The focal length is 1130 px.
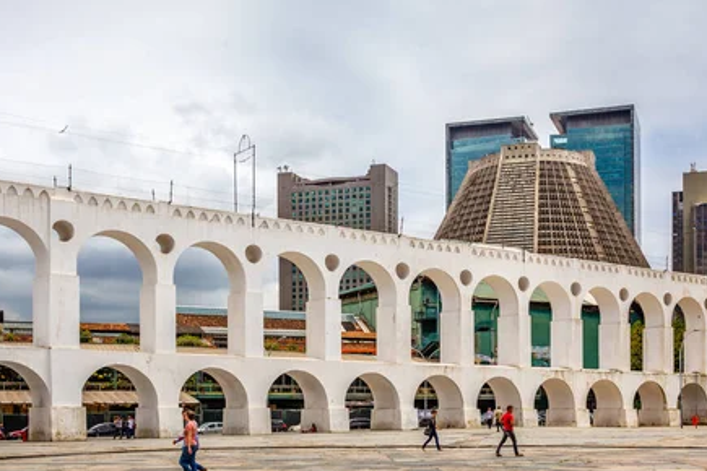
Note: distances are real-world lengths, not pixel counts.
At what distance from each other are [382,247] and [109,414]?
24.6 metres

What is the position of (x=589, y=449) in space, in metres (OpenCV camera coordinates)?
(6.66, 6.05, 32.36)

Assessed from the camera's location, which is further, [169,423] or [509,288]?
[509,288]

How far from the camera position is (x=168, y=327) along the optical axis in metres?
41.3

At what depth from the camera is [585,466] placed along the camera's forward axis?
23.8m

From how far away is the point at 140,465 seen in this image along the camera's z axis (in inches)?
975

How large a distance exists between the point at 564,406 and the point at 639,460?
30772 mm

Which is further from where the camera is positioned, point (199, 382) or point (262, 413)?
point (199, 382)

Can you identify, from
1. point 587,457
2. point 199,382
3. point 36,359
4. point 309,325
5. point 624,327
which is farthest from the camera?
point 199,382

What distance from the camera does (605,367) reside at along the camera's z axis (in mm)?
60351

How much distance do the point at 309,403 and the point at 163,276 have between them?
9.13 meters

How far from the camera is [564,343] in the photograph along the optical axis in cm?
5727

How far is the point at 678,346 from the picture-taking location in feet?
264

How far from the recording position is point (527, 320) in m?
55.3

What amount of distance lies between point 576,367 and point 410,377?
40.4 feet

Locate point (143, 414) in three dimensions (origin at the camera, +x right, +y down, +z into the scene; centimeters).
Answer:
(-760, 652, 4075)

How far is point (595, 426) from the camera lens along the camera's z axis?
2320 inches

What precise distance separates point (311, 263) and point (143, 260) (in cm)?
789

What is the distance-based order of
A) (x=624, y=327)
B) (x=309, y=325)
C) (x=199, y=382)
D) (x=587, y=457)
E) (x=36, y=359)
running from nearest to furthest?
(x=587, y=457) → (x=36, y=359) → (x=309, y=325) → (x=624, y=327) → (x=199, y=382)

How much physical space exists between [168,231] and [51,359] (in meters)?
6.67

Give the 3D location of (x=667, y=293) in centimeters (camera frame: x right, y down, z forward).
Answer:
(1730, 318, 6319)

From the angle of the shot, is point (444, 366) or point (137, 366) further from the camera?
point (444, 366)

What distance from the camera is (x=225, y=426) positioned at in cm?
4375
